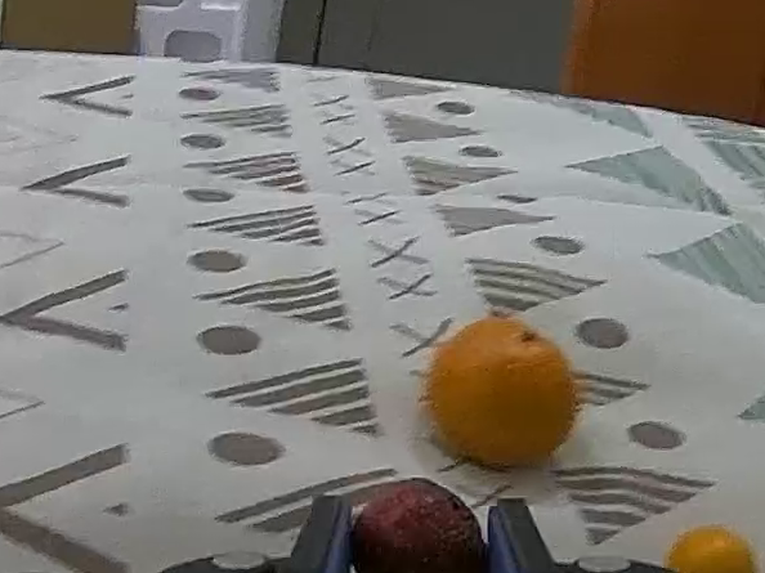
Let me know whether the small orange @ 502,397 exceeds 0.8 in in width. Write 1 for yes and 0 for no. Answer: 1
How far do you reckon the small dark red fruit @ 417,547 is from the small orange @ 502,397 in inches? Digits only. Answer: 5
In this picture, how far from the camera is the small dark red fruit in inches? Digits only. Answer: 5
